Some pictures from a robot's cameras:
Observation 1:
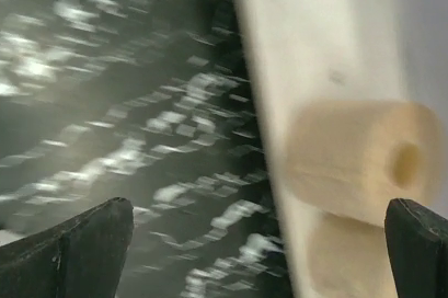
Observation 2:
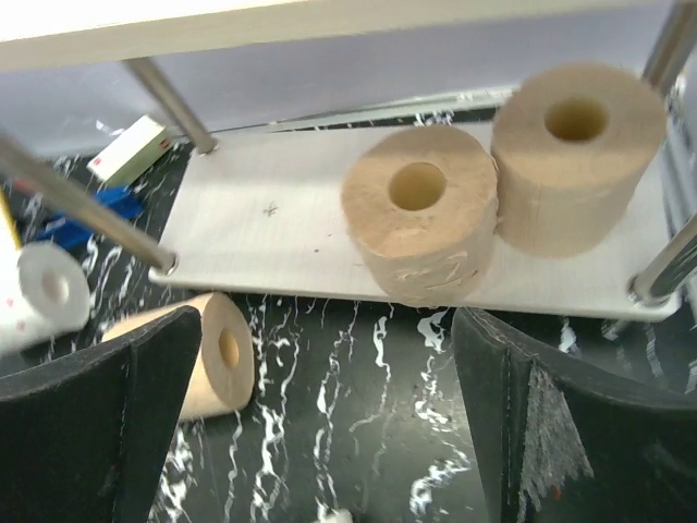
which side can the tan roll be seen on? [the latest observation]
Right
